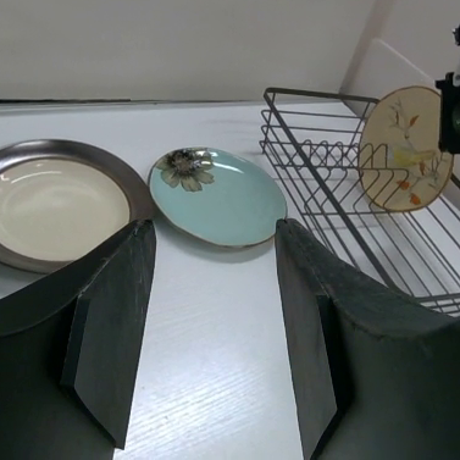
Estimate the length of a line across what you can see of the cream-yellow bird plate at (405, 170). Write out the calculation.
Real size: about 18.8 cm
Opposite edges: (390, 94), (415, 209)
Size in pixels = sqrt((415 - 390)^2 + (209 - 94)^2) = 118 px
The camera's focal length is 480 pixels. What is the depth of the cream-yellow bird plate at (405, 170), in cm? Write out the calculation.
Depth = focal length * real size / size in pixels = 480 * 18.8 / 118 = 76.5 cm
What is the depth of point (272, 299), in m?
0.57
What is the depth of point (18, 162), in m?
0.59
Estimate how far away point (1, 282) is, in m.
0.48
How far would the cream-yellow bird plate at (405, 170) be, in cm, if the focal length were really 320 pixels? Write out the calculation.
Depth = focal length * real size / size in pixels = 320 * 18.8 / 118 = 51.0 cm
